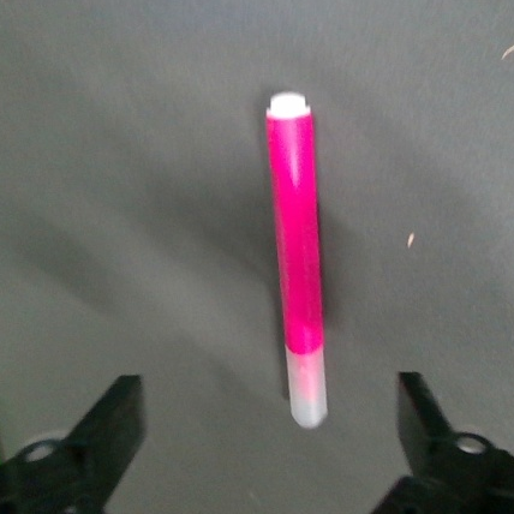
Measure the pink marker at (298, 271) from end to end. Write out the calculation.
Actual span ≈ 13.4 cm
Edge pixels: (287, 92), (308, 427)
Span in the image = √((308 - 287)² + (427 - 92)²) = 336 px
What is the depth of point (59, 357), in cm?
20.7
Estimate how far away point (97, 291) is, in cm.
19.4
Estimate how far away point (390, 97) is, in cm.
15.9
